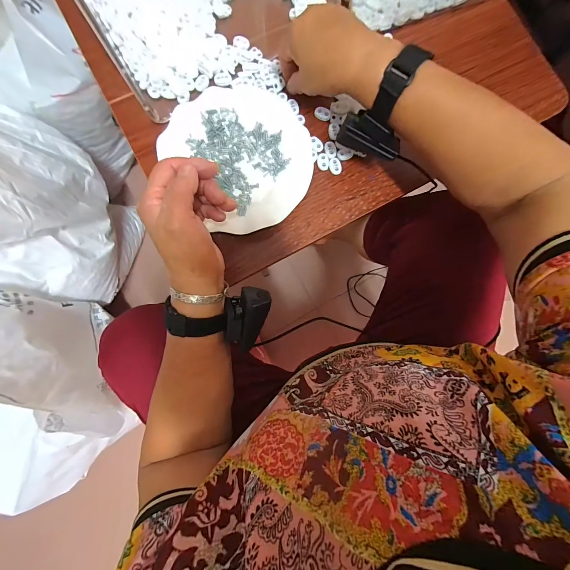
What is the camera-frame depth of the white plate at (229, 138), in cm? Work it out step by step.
Opposite edges: (158, 160), (314, 160)
Actual size parallel to the image plane ~ 19.7 cm
Size in pixels = 314 - 158 = 156 px
Focal length ~ 270 px
Depth = focal length * actual size / size in pixels = 270 * 19.7 / 156 = 34.1 cm
